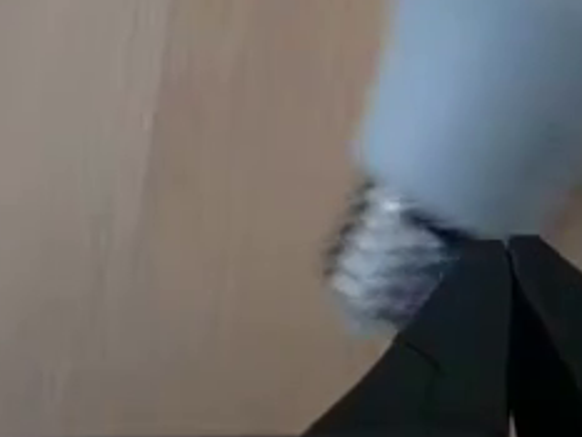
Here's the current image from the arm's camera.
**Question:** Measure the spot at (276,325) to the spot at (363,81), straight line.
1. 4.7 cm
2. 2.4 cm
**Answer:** 1

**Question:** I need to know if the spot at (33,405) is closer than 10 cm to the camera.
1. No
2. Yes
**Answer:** 1

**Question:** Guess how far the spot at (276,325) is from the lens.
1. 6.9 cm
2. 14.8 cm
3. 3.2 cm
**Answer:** 2

